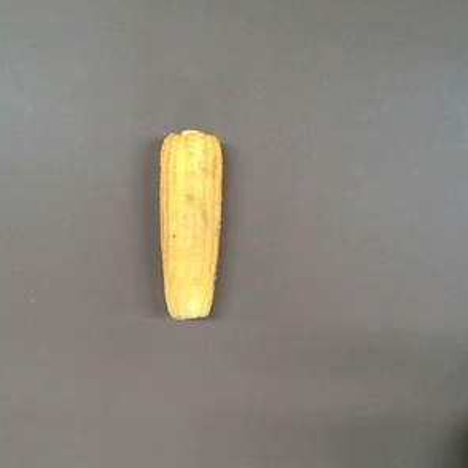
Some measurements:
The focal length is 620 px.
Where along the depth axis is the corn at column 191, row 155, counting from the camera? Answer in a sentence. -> From the lens, the corn at column 191, row 155 is about 491 mm away.
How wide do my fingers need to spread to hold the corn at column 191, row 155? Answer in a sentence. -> The physical width of the corn at column 191, row 155 comes out to 48 mm.
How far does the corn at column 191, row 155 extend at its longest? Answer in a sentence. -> The longest side of the corn at column 191, row 155 is approximately 152 mm.
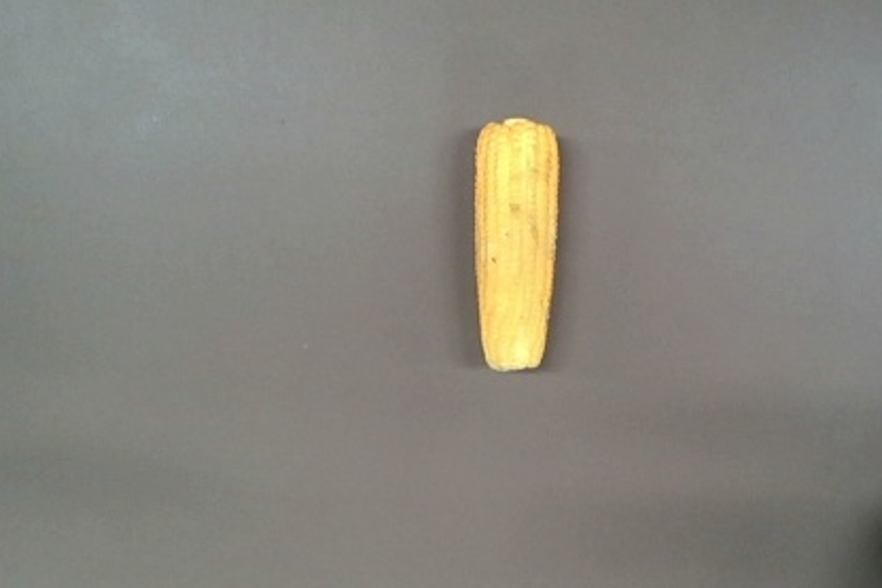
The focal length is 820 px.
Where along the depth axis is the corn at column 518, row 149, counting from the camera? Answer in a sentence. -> From the lens, the corn at column 518, row 149 is about 491 mm away.
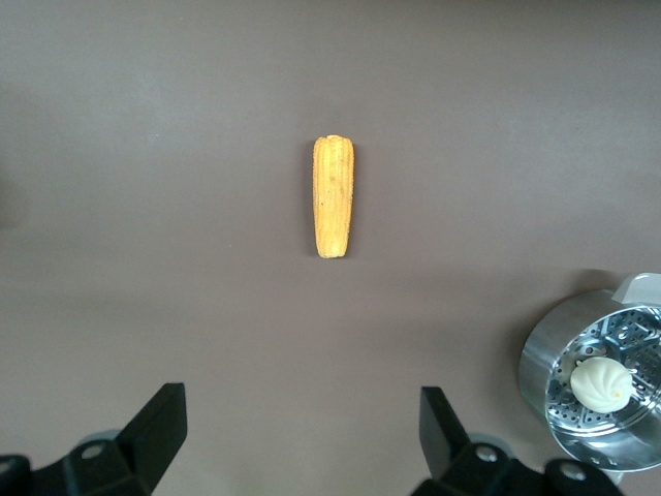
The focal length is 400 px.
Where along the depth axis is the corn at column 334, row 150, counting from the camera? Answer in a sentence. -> From the lens, the corn at column 334, row 150 is about 491 mm away.
